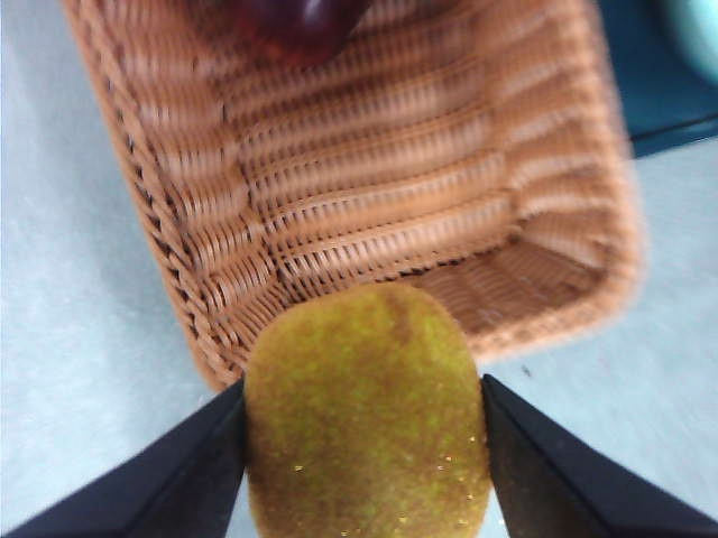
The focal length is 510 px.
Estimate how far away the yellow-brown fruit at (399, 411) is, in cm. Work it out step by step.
Real size ≈ 5.0 cm
Opposite edges: (247, 411), (482, 411)
Size in pixels = 482 − 247 = 235 px
Depth = focal length × real size ÷ size in pixels = 510 × 5.0 ÷ 235 = 10.9 cm
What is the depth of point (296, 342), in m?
0.11
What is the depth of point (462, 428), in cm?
10.5
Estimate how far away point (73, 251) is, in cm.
27.0
